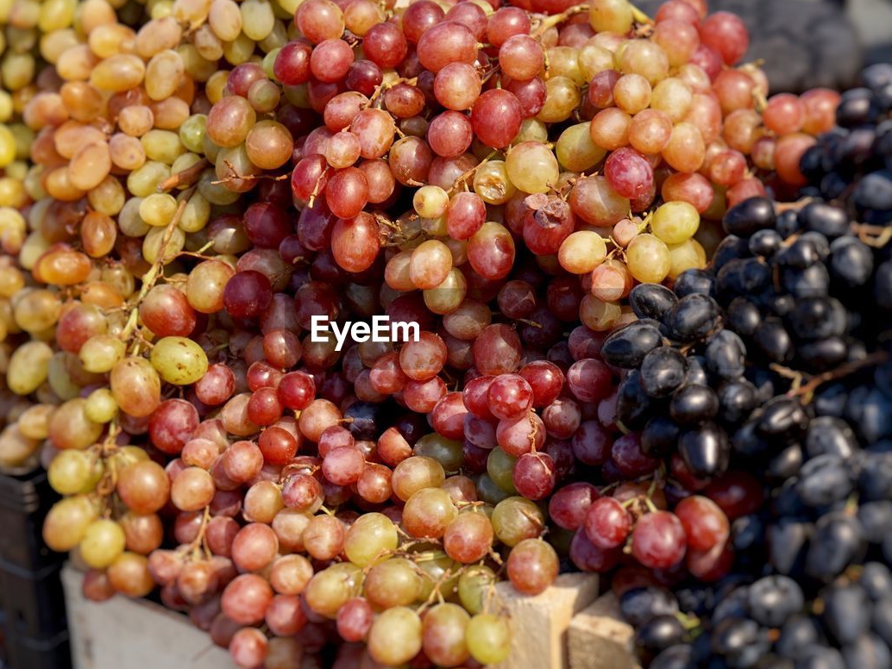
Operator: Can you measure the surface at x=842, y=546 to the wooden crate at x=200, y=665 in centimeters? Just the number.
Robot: 36
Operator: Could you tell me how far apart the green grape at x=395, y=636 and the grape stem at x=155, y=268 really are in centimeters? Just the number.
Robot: 24
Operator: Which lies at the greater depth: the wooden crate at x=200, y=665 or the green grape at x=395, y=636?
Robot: wooden crate
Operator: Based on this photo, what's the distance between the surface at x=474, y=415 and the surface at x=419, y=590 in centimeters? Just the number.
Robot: 9
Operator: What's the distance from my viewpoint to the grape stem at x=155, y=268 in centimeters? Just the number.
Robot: 75
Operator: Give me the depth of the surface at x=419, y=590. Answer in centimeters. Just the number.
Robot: 66
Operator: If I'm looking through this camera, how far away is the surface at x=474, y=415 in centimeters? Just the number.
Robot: 68
